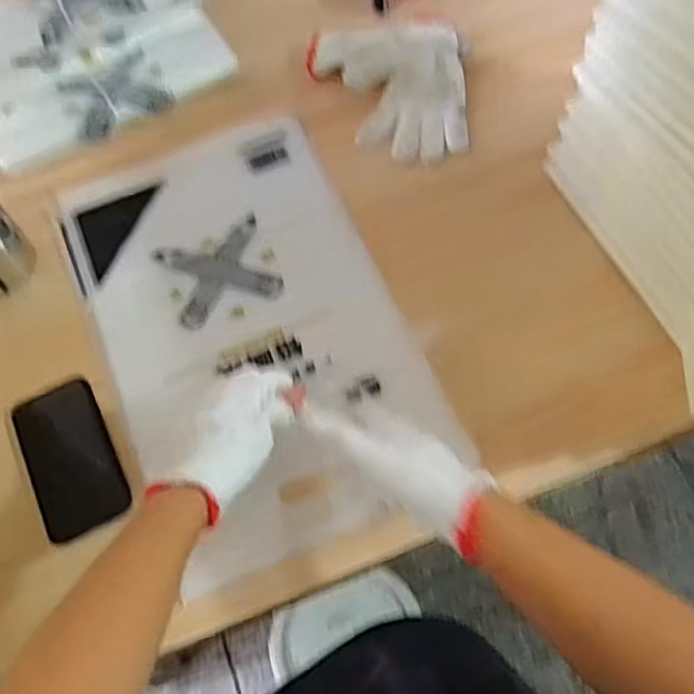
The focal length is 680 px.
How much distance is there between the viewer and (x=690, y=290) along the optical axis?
618 mm

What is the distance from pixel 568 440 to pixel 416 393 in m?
0.157

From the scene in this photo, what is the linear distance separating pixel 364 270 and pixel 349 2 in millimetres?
437

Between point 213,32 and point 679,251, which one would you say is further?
point 213,32

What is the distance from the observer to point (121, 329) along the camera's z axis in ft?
2.333

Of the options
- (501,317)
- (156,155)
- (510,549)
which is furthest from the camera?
(156,155)

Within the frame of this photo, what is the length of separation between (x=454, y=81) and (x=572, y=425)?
1.420 feet

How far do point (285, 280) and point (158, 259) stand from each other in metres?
0.144

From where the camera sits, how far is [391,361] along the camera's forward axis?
26.21 inches

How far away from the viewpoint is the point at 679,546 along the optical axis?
142.0cm

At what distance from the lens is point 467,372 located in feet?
2.343

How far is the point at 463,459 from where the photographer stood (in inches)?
24.88

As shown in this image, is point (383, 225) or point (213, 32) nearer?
point (383, 225)

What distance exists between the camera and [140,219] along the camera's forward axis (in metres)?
0.767

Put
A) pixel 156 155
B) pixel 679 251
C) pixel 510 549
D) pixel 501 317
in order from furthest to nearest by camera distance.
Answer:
pixel 156 155, pixel 501 317, pixel 679 251, pixel 510 549

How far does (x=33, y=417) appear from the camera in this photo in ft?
2.158

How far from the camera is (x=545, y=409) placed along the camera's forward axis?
68.2 cm

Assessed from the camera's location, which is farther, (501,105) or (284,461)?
(501,105)

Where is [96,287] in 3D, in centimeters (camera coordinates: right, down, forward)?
(-27.0, -6.5, 73.5)

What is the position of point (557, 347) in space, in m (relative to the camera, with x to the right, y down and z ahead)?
(0.217, 0.000, 0.696)

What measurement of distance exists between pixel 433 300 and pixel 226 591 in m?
0.360

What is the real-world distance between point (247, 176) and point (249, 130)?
0.065 metres

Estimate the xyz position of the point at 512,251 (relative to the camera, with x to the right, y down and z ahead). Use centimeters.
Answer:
(17.8, -10.3, 72.7)
